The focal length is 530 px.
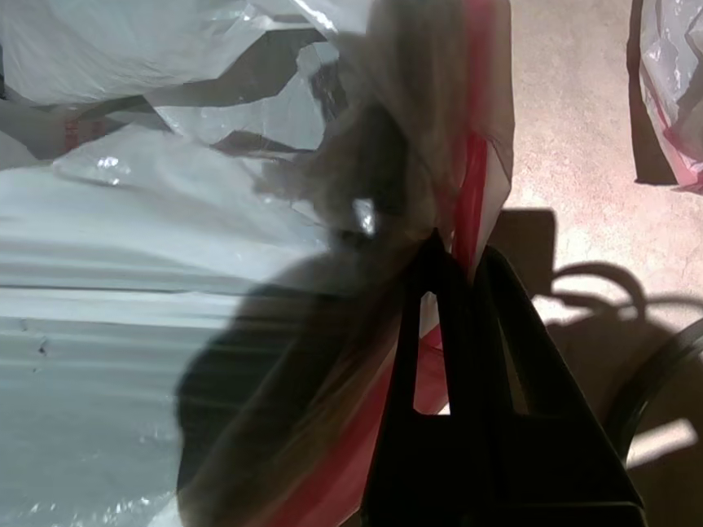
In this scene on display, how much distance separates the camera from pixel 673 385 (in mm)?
324

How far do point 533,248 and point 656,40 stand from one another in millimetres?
141

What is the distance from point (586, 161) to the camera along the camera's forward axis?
1.066 ft

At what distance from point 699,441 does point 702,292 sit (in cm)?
10.1

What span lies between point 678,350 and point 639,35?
0.205 metres

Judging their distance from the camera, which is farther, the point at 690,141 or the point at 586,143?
the point at 586,143

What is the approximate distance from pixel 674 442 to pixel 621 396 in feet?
0.159

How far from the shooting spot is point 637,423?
0.329 meters

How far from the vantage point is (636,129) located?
31.7 cm

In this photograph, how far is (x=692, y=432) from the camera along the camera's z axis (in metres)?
0.323

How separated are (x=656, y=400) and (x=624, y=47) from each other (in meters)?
0.231

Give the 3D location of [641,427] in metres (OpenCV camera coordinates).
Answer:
(0.196, 0.111, 0.332)

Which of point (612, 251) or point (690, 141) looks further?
point (612, 251)

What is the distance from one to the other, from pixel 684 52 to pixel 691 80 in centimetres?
1.7

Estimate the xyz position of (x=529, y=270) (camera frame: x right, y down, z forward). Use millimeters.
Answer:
(119, 4, 339)

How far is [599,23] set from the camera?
0.317 meters

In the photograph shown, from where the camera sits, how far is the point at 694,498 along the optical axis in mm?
326

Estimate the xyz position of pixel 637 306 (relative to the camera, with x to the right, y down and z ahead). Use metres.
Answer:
(0.188, 0.028, 0.325)

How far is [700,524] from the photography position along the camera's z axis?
0.326 m

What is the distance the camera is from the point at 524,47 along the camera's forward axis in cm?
32.8
